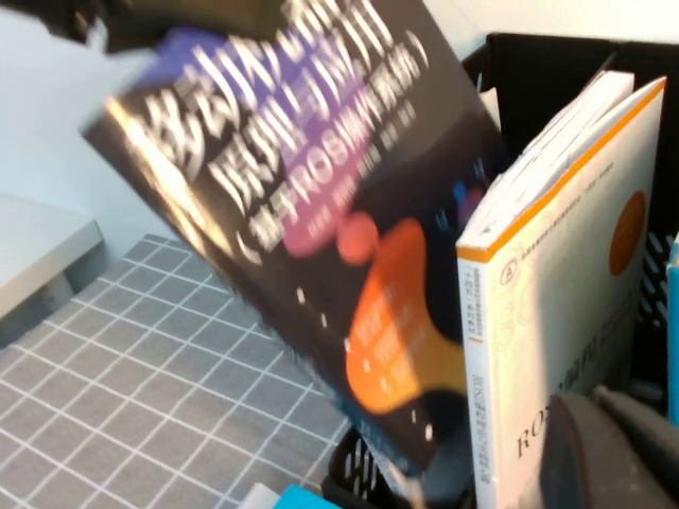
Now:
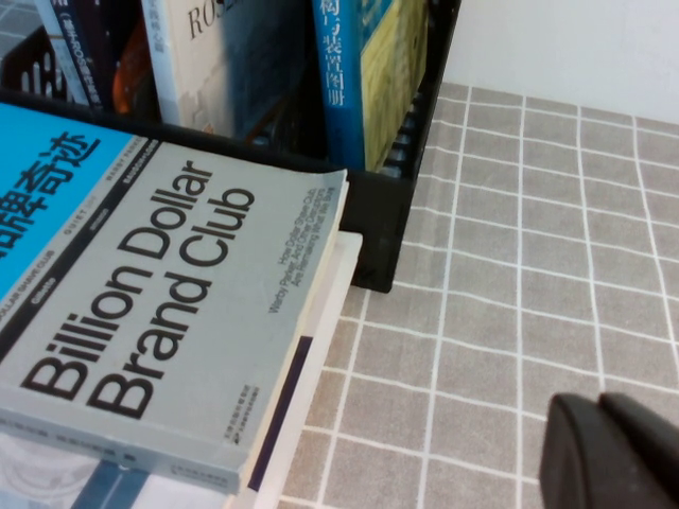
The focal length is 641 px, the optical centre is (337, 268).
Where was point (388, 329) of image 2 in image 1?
out of view
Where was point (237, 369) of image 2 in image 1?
out of view
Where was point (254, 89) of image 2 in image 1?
hidden
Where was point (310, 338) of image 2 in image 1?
out of view
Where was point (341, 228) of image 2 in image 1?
out of view
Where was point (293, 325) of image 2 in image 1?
out of view
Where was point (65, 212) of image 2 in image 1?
out of view
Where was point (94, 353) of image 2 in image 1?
out of view
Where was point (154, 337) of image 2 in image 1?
out of view
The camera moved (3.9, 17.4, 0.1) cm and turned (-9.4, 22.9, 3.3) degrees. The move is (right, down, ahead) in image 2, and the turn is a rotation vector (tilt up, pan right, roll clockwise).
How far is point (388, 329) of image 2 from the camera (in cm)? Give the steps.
Match in image 1: out of view, so can't triangulate
Depth ~ 39.4 cm
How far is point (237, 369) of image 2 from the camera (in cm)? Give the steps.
Match in image 1: out of view, so can't triangulate
Depth ~ 26.3 cm
